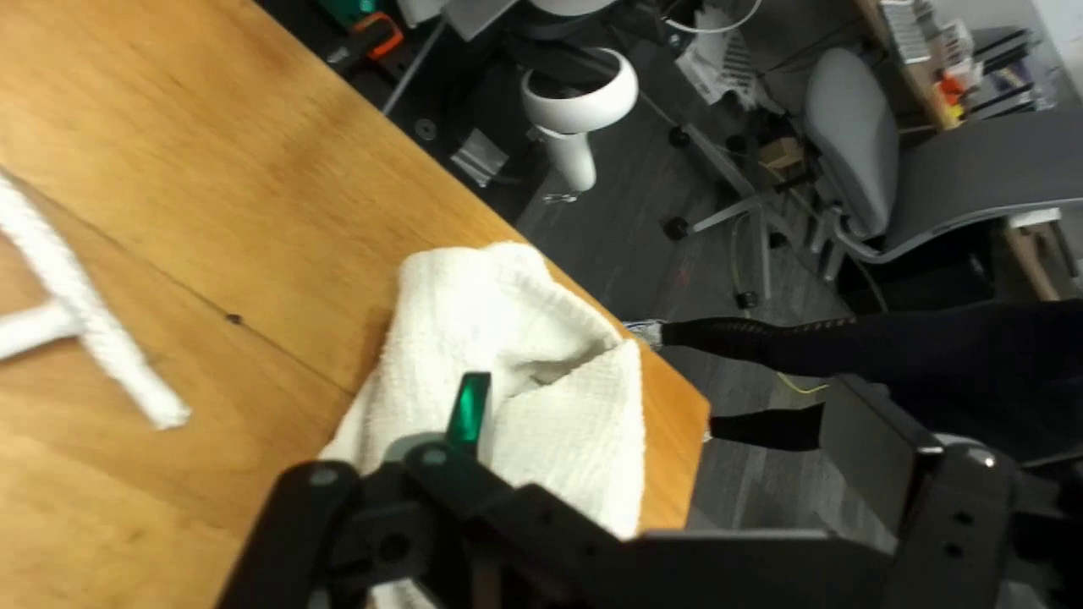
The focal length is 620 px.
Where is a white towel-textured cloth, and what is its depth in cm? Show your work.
Pixel: (491, 318)
Edge pixels: (385, 345), (641, 407)
Size in pixels = sqrt((641 - 385)^2 + (407 - 345)^2) = 263 px
True size ≈ 11.9 cm
Distance from the camera = focal length * true size / size in pixels = 620 * 11.9 / 263 = 28.1 cm
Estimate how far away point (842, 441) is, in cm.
15.1
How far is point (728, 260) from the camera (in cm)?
207.7
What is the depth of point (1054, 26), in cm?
194.0
